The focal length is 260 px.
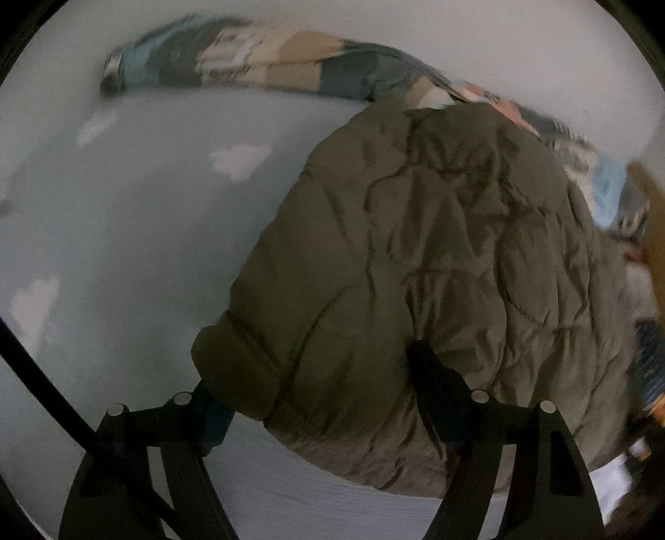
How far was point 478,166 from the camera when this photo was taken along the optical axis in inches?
5.77

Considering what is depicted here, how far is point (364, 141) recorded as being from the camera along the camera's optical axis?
0.532ft

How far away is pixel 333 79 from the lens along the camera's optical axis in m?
0.391

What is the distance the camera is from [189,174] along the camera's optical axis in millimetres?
248

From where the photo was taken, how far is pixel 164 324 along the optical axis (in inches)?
6.44

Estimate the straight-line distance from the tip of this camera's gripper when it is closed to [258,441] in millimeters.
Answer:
82

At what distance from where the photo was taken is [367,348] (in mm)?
100

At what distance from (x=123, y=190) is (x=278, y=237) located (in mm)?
260

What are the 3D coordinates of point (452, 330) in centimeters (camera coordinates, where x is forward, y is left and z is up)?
(10.8, -5.7, -2.5)

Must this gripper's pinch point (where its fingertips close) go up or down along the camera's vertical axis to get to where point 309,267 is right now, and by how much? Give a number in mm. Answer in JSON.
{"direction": "up", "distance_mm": 39}

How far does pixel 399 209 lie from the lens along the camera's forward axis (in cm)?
13.7

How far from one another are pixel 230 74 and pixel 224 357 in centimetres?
55.8

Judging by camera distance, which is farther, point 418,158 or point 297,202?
point 418,158

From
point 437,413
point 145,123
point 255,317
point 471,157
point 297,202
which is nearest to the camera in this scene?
point 437,413

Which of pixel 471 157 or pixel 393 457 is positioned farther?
pixel 471 157

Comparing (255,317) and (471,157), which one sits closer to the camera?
(255,317)

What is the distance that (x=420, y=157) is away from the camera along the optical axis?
16.2 cm

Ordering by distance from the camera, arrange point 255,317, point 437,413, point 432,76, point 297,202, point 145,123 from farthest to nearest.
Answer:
point 432,76, point 145,123, point 297,202, point 255,317, point 437,413

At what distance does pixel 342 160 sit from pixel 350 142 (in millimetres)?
24

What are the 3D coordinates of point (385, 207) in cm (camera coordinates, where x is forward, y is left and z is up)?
(13.5, -3.0, 3.8)

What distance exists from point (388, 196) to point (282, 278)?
78mm

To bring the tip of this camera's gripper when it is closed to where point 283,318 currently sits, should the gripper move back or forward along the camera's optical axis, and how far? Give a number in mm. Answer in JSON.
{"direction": "back", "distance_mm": 32}

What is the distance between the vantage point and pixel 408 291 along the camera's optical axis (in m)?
0.118

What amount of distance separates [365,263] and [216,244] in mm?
148

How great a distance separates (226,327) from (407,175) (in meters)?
0.134

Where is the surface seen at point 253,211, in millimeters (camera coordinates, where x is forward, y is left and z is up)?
(234, 74, 63)

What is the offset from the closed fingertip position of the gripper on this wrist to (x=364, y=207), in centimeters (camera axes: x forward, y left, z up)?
(0.4, -1.9, 7.2)
